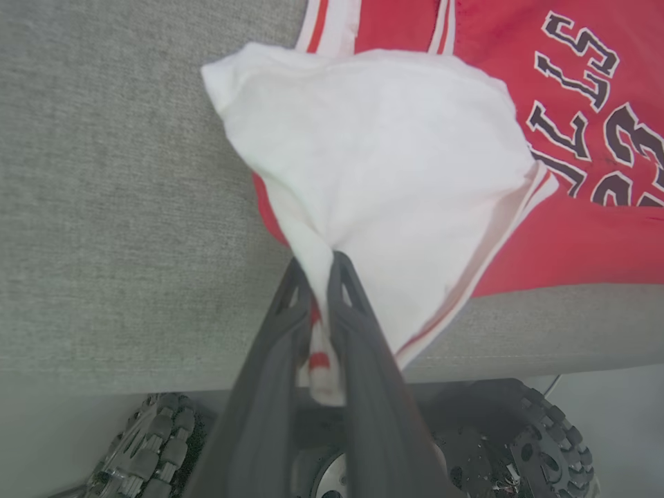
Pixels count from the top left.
Of point (299, 303) and point (94, 217), the shallower in depth is point (299, 303).
The range from the camera to point (246, 261) is 6 in.
Seen from the camera, point (32, 295) lies at a depth of 5 in.
Point (127, 93) lies at a distance from point (299, 303) of about 4 in.
The distance from the camera to point (127, 93) is 5 in.
